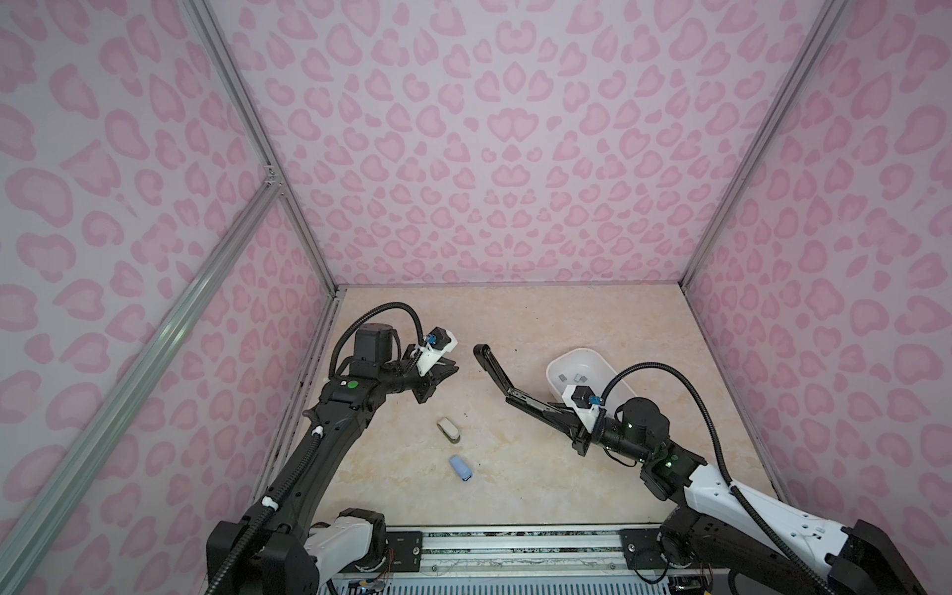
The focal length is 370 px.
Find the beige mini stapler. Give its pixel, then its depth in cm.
(445, 425), 89.6 cm
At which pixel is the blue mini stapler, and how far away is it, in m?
(464, 472), 0.821 m
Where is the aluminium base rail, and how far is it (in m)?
(477, 554), 0.759 m
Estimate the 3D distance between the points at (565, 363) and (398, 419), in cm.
45.2
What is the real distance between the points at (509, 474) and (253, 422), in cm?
62.4
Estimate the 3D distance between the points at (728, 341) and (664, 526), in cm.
63.0
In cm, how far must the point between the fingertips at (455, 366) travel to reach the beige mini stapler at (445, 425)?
20.2
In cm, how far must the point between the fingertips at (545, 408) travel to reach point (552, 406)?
1.8
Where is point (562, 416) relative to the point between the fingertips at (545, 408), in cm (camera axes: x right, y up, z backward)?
2.6, -0.4, 4.7
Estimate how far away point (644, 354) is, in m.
1.05
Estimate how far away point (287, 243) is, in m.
1.03
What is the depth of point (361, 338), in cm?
60.4
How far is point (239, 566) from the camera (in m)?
0.42
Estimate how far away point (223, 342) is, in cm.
79.5
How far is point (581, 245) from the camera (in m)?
1.16
